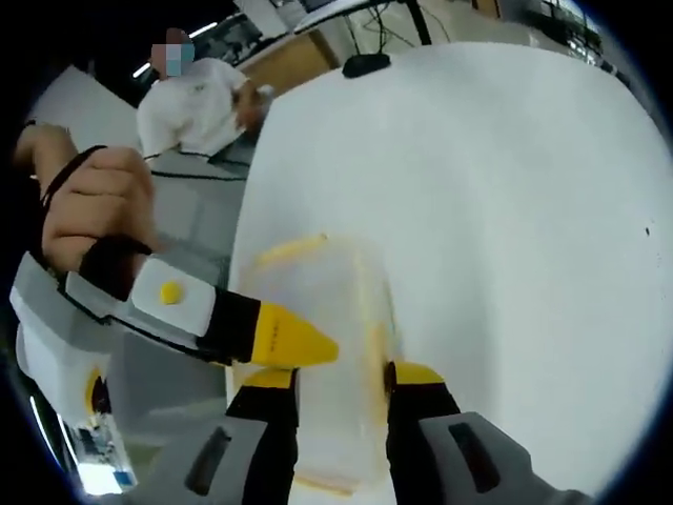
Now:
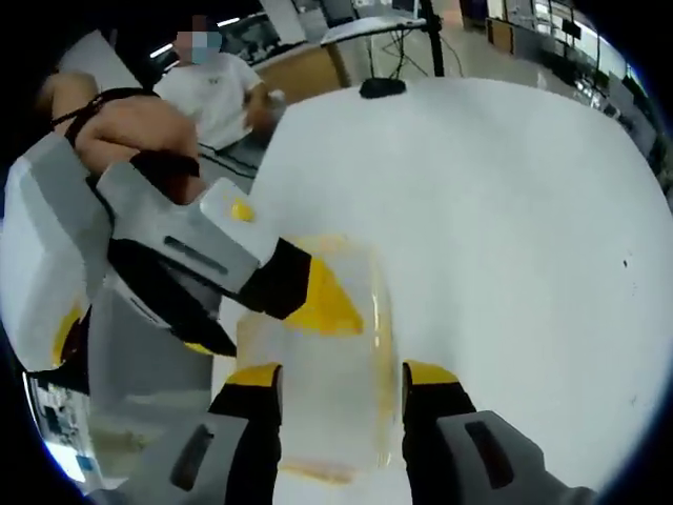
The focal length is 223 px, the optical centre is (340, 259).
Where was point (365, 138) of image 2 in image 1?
[351, 122]
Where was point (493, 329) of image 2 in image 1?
[504, 324]
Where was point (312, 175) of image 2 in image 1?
[300, 170]
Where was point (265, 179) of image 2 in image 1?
[256, 180]
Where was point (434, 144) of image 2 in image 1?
[425, 118]
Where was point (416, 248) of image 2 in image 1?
[414, 239]
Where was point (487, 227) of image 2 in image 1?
[492, 206]
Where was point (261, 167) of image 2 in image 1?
[251, 170]
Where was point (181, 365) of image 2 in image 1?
[197, 377]
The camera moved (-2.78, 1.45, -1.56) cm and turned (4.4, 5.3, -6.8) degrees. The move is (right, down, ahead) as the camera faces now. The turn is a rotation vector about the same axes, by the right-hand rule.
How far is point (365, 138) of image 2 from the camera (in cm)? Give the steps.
Match in image 1: (351, 122)
Lens distortion: too large to triangulate
Estimated depth ~ 31.3 cm
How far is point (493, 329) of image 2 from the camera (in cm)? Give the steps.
Match in image 1: (504, 324)
Lens distortion: too large to triangulate
Estimated depth ~ 16.2 cm
